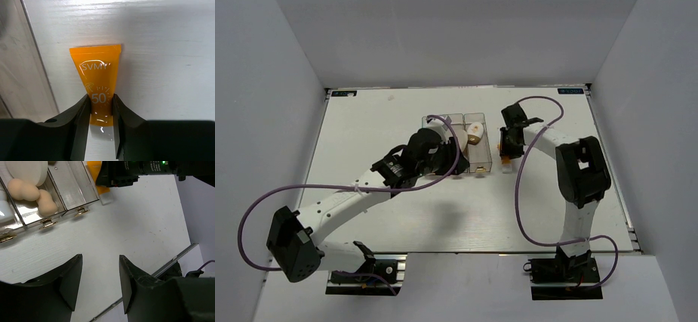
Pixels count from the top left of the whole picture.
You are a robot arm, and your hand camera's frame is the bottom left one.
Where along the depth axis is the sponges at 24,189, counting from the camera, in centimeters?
Roughly 24.0 cm
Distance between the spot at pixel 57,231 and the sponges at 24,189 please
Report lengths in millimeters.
Roughly 108 mm
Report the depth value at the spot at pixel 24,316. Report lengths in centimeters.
Roughly 5.2 cm
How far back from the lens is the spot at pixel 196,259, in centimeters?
Roughly 61.7 cm
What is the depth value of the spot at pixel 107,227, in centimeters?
Roughly 38.1 cm
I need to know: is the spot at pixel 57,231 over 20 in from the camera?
No
